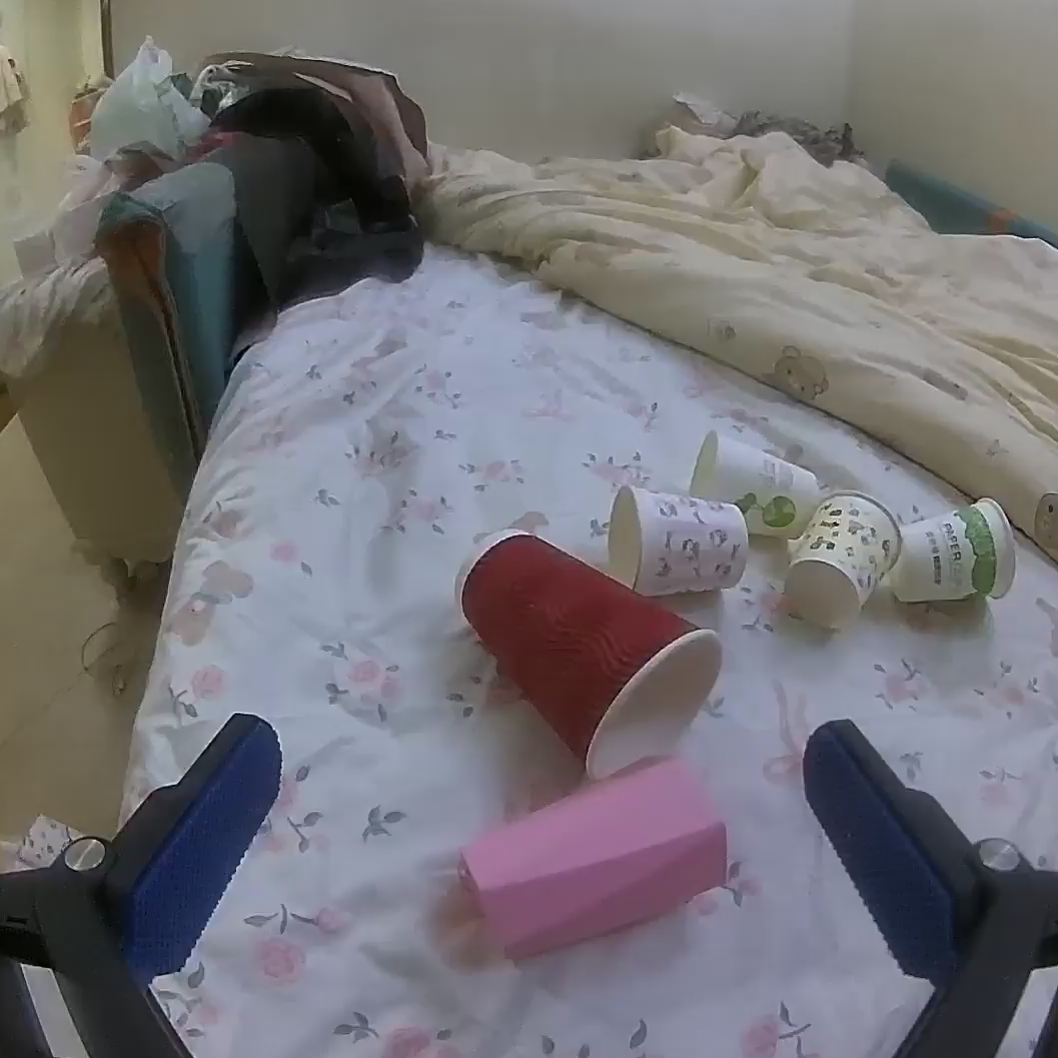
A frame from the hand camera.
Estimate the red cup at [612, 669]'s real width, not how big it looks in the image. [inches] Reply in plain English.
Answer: The red cup at [612, 669]: about 2.8 inches.
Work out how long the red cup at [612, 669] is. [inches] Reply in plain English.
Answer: About 5.3 inches.
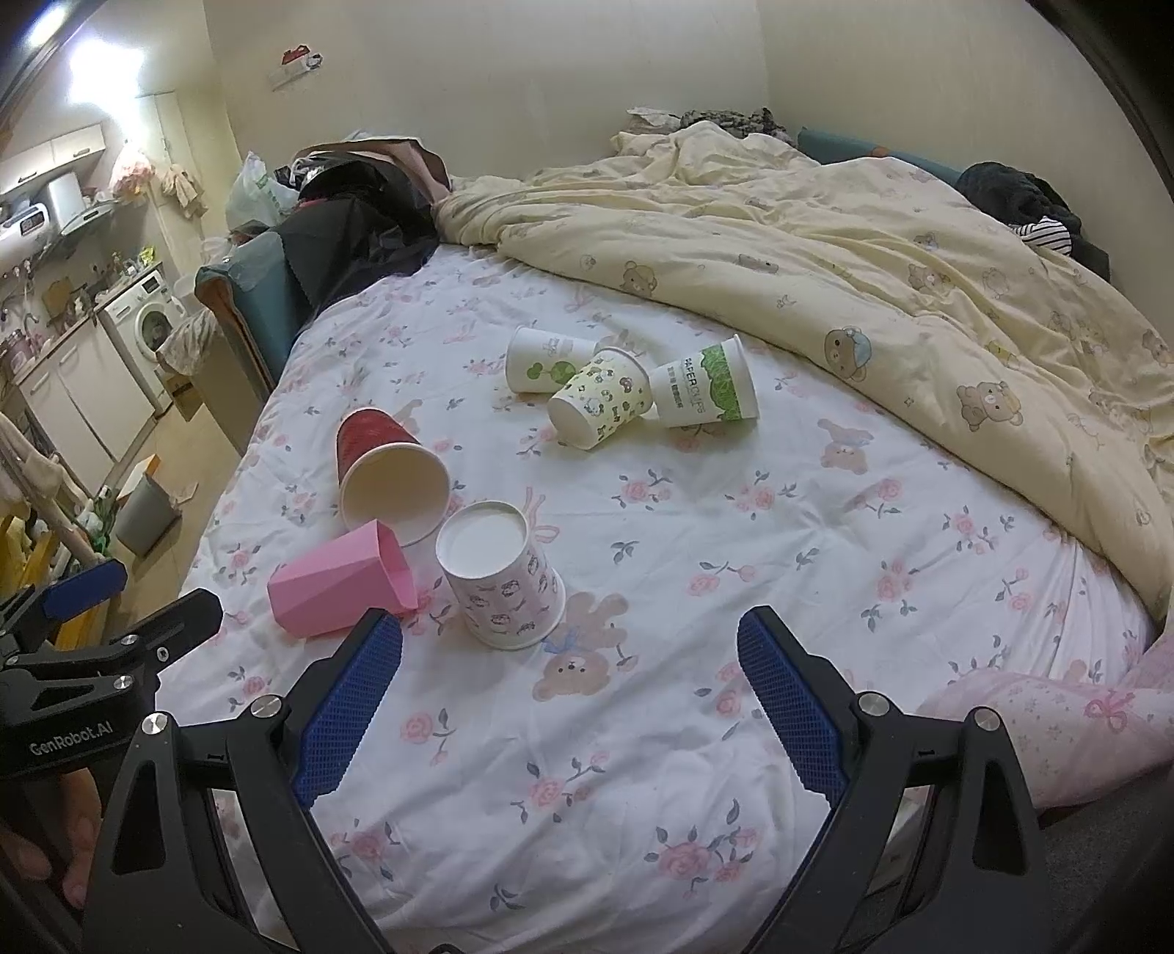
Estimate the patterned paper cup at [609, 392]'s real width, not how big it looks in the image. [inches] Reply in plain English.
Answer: The patterned paper cup at [609, 392]: about 2.2 inches.
